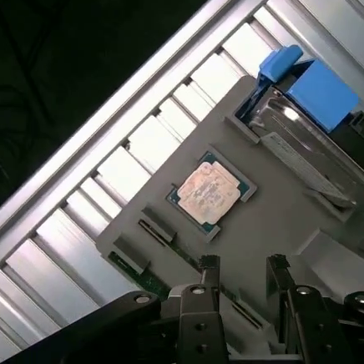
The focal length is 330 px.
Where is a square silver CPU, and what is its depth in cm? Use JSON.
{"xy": [208, 193], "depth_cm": 27.7}
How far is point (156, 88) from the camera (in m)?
0.298
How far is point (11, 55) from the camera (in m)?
1.088
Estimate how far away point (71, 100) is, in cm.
108.6
